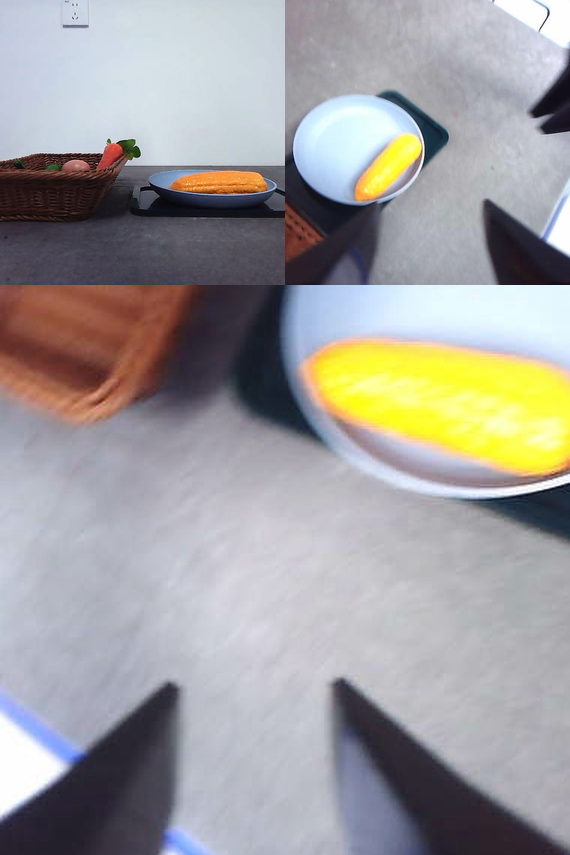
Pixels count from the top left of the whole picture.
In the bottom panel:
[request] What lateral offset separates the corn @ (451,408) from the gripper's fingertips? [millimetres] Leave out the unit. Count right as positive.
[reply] 88
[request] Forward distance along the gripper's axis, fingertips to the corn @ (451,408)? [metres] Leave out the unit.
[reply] 0.198
